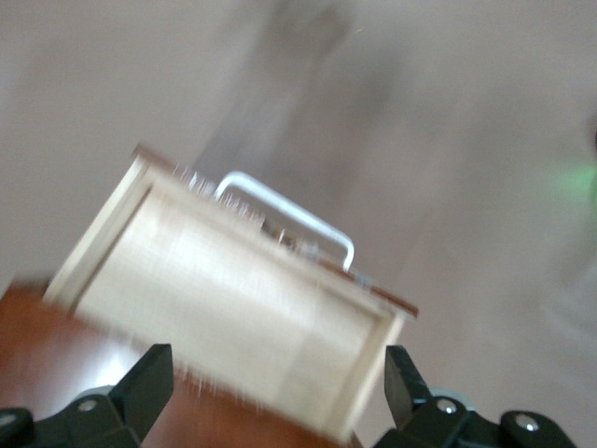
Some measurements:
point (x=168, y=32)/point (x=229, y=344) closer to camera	Point (x=229, y=344).
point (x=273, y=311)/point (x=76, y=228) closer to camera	Point (x=273, y=311).
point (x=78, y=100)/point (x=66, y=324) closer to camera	Point (x=66, y=324).
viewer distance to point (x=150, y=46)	20.7 inches.
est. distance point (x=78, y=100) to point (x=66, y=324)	14.1 inches.
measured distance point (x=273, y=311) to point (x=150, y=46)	16.7 inches.
